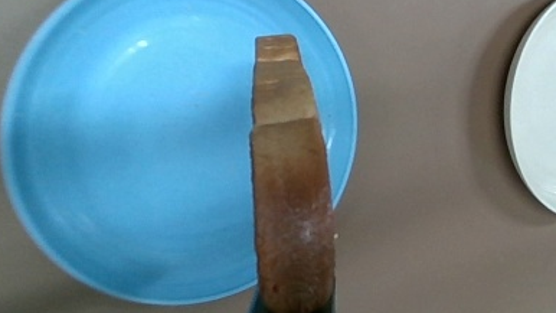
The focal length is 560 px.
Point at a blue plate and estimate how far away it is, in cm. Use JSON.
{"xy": [126, 127], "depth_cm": 31.7}
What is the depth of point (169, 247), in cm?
33.2
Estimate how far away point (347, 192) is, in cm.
39.2
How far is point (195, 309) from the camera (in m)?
0.349
